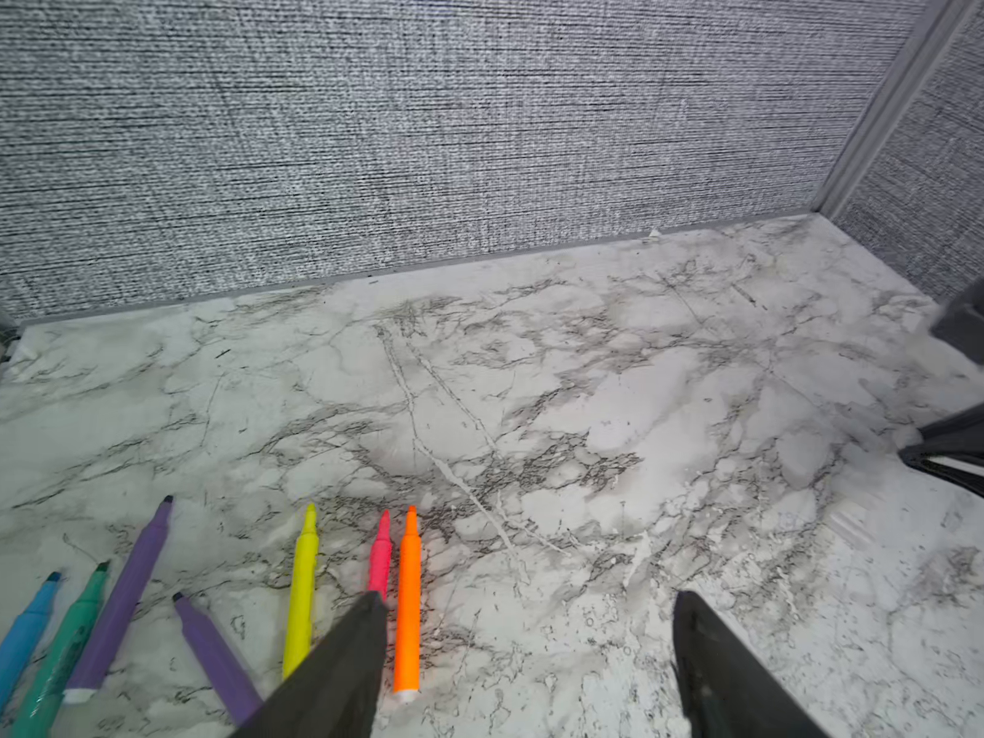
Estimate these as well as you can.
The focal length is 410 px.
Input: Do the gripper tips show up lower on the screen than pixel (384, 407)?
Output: yes
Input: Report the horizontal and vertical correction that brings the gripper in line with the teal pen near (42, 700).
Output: 28.5 cm to the left / 18.0 cm down
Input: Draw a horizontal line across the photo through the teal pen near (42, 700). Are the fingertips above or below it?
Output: above
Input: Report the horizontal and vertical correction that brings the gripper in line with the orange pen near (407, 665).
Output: 7.7 cm to the left / 18.9 cm down
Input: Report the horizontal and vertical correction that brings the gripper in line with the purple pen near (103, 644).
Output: 26.6 cm to the left / 17.0 cm down
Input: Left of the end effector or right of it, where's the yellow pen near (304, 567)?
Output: left
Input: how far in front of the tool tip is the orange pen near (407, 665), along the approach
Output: 9.7 cm
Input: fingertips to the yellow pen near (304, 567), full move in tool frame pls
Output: 15.6 cm to the left / 15.7 cm down / 14.1 cm forward
